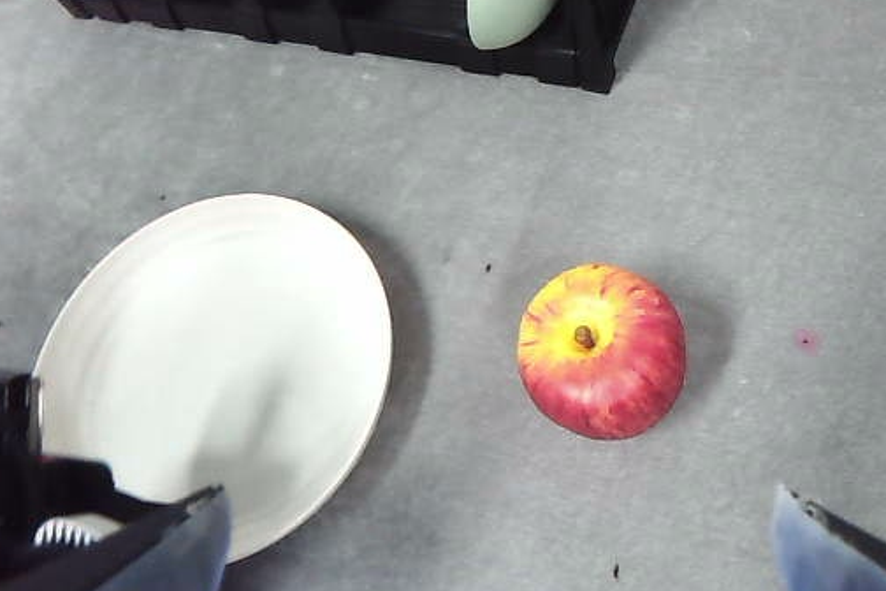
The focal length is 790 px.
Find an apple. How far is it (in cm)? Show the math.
Pixel: (602, 352)
Opposite edges: (602, 264), (602, 438)
Size in the image = 438 - 264 = 174 px
Actual size ≈ 7.1 cm
Depth = focal length · actual size / size in the image = 790 · 7.1 / 174 = 32.2 cm
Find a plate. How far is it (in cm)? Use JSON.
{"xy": [225, 357], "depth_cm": 42.8}
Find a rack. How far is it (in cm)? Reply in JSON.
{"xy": [366, 6], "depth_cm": 47.3}
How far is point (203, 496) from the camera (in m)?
0.13
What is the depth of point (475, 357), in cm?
39.4
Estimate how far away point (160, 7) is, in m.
0.51
